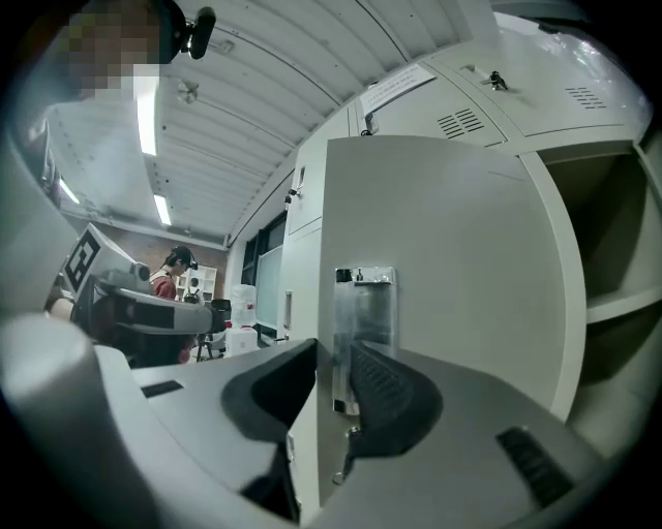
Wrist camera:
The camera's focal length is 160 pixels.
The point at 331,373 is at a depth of 0.11 meters.
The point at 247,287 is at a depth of 1.59 meters.
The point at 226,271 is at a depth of 3.94 meters.
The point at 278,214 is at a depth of 2.64 meters.
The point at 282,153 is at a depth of 1.68 meters.
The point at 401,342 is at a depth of 0.10 meters.
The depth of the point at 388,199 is 0.12 meters.
